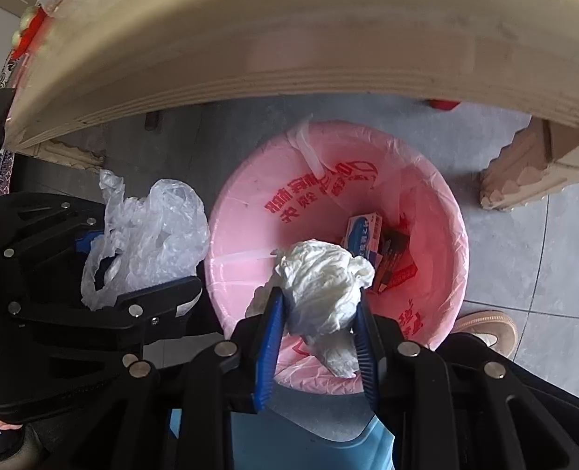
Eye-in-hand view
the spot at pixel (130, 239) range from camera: 5.3 inches
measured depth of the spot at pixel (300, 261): 4.5 inches
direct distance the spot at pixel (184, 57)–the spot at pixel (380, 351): 6.0 inches
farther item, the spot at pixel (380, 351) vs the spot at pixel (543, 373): the spot at pixel (543, 373)
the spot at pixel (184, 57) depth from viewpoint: 4.6 inches
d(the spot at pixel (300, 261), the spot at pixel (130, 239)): 3.6 inches
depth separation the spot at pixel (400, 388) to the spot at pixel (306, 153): 8.6 inches
